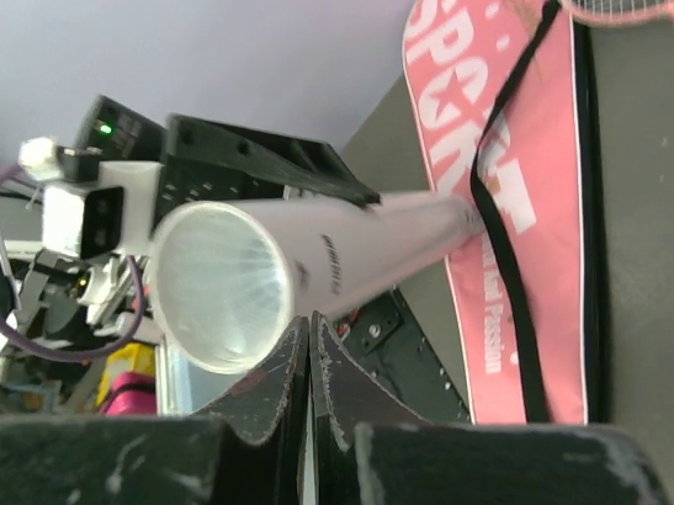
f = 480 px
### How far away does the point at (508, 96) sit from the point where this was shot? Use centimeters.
55 centimeters.

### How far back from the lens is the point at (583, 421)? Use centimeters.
37 centimeters.

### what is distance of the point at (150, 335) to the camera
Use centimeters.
108 centimeters.

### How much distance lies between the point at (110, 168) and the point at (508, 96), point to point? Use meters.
0.44 meters.

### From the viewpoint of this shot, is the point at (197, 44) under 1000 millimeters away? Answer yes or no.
Yes.

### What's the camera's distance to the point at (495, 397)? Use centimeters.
43 centimeters.

